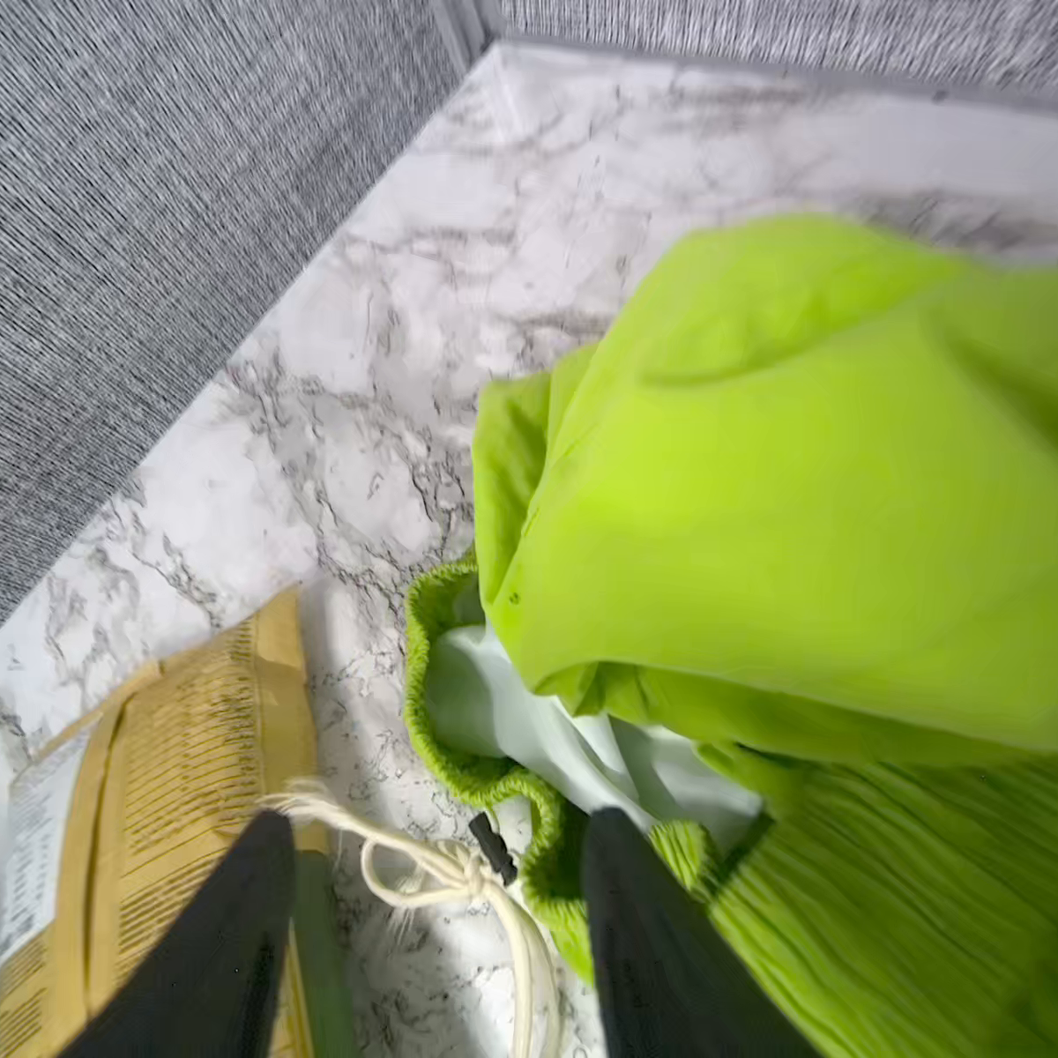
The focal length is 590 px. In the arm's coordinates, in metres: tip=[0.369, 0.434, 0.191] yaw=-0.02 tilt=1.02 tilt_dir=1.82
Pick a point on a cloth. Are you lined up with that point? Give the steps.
Cloth: at (626, 765)
Going straight down, the gripper lands at: (615, 846)
Error right in the picture ≈ 0.015 m
Error up in the picture ≈ 0.023 m
Picture right, in the arm's axes = (cos(yaw), sin(yaw)) = (cos(-0.02), sin(-0.02)) = (1.000, -0.020)
Picture up, in the arm's axes = (-sin(yaw), cos(yaw)) = (0.020, 1.000)
Move = error right × picture right + error up × picture up = 0.015 × (1.000, -0.020) + 0.023 × (0.020, 1.000) = (0.015, 0.023) m
New position = tip + move = (0.369, 0.434) + (0.015, 0.023) = (0.384, 0.457) m
Length of the move = √(0.015² + 0.023²) = 0.027 m
Lined up (within 0.02 m)? 0.027 ≥ 0.02, so no
